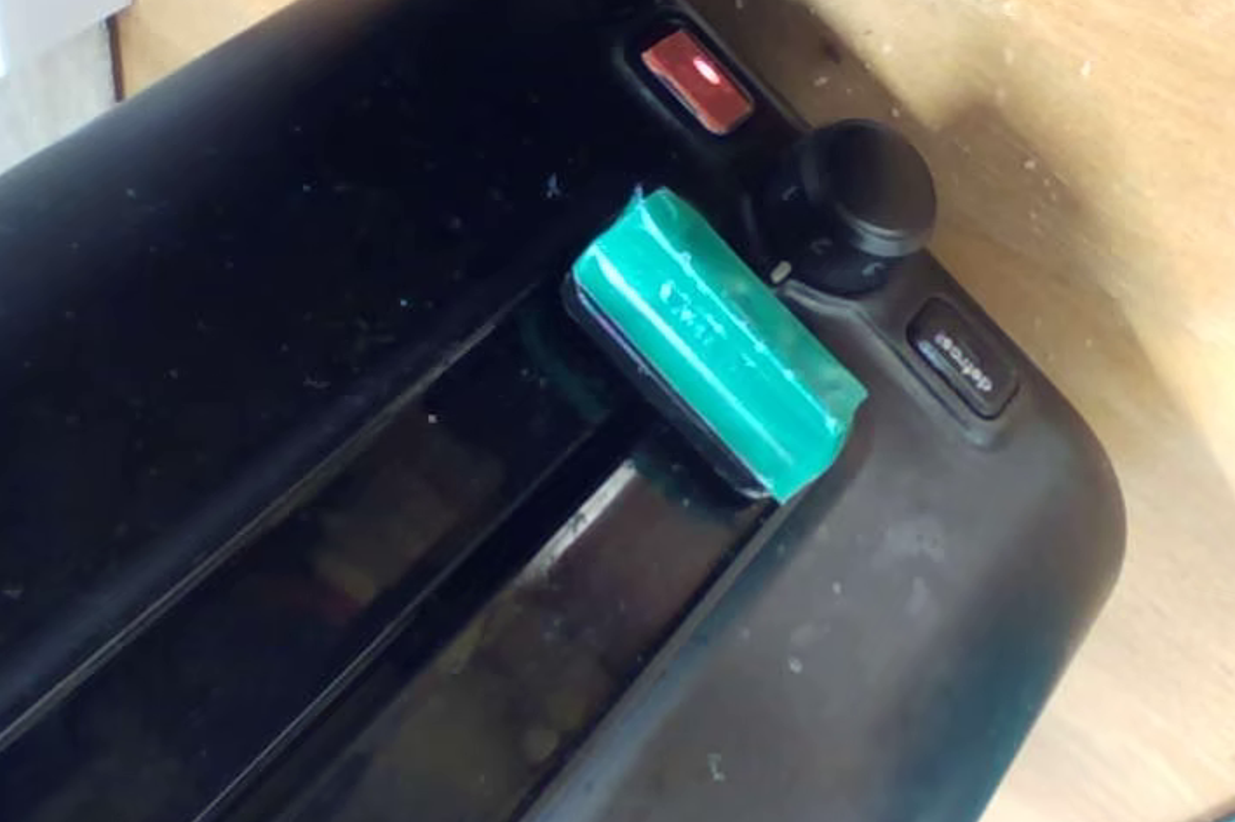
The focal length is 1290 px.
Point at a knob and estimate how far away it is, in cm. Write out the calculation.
Pixel: (847, 209)
Edges: (793, 149), (901, 258)
Apparent size = sqrt((901 - 793)^2 + (258 - 149)^2) = 153 px
Physical size ≈ 3.0 cm
Distance = focal length * physical size / apparent size = 1290 * 3.0 / 153 = 25.3 cm
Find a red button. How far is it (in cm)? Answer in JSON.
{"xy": [708, 96], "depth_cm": 26.9}
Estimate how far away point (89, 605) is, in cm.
18.1
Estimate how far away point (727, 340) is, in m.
0.220
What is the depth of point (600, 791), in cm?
19.8
